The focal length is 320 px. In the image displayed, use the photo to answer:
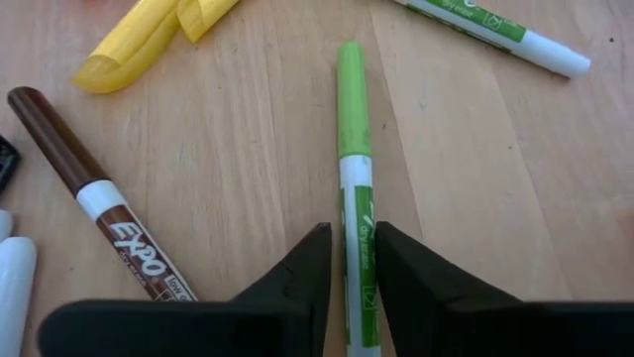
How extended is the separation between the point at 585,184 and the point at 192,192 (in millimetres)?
141

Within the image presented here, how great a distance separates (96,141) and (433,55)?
0.126 m

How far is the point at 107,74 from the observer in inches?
4.29

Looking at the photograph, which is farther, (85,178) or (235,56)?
(235,56)

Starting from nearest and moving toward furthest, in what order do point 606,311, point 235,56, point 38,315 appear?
point 606,311
point 38,315
point 235,56

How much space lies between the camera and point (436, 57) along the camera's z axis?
0.126 meters

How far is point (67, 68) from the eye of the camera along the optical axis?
0.111 metres

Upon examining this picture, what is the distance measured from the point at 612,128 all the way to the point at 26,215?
21.0 centimetres

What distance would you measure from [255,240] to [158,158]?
1.68 inches

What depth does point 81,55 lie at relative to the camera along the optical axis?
0.371ft

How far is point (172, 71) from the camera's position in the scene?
11.4cm

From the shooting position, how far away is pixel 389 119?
11.7 centimetres

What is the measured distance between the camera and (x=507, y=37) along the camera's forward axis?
0.126 metres

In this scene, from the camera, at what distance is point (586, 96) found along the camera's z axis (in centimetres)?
12.8

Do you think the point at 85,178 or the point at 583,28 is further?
the point at 583,28

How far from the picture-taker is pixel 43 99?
0.103 m

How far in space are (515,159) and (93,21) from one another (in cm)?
16.3

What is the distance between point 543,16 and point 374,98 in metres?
0.086

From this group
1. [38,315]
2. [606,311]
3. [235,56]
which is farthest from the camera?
[235,56]

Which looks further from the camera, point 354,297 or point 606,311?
point 354,297

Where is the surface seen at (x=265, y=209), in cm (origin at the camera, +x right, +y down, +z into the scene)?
(-1.7, 1.0, 10.6)

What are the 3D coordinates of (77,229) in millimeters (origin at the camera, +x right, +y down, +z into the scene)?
(-75, 15, 99)

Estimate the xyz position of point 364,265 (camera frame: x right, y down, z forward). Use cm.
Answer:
(1.4, 2.6, 9.7)
